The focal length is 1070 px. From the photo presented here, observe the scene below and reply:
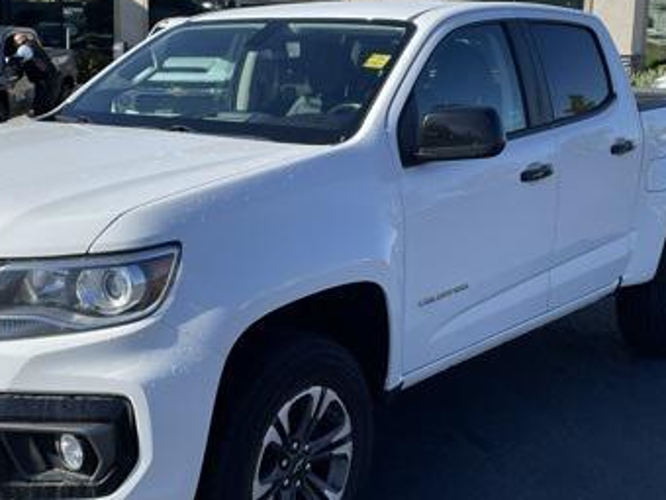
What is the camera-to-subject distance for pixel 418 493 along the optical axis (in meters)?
4.24

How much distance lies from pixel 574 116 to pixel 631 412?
4.77 ft

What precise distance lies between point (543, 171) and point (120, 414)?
7.57 feet

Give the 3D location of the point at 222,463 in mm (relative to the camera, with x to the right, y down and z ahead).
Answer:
(-316, 608, 3048)

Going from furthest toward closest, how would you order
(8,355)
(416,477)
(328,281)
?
(416,477) → (328,281) → (8,355)

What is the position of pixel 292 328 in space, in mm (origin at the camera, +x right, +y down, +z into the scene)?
(-128, 247, 3384)

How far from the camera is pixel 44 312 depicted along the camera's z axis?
9.16ft

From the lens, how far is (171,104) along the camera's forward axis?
427cm

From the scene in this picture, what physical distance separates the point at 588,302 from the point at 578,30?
131 centimetres

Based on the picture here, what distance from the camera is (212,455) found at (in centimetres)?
307

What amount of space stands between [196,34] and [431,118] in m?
1.54

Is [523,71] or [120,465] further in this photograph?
[523,71]

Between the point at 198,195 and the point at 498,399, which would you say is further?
the point at 498,399

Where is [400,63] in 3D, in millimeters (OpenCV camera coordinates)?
(247, -684, 3935)

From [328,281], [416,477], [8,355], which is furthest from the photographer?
[416,477]

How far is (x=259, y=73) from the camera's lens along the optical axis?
4234mm

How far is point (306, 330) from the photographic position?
3433 mm

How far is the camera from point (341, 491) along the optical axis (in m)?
3.60

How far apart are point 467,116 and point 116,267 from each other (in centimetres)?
139

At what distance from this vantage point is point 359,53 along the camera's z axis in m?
4.09

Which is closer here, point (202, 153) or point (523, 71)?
point (202, 153)

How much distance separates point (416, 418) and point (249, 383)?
80.8 inches
